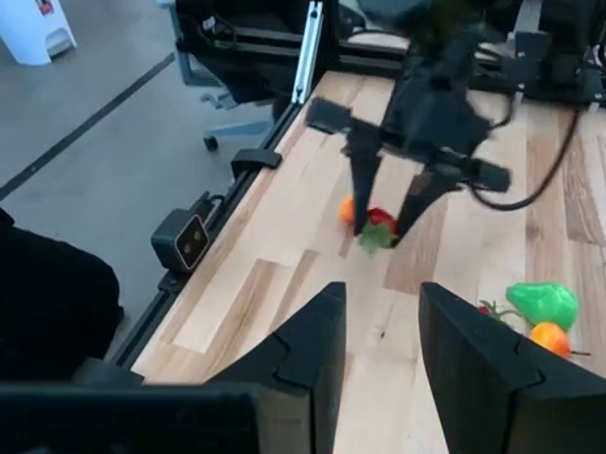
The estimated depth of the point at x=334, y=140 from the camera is 0.577 m.
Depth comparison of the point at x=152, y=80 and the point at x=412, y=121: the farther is the point at x=152, y=80.
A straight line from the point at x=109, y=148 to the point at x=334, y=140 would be 1.815 m long.
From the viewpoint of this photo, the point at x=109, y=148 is 2.101 m away.
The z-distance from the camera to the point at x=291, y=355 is 0.068 m.
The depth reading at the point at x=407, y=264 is 0.422 m.
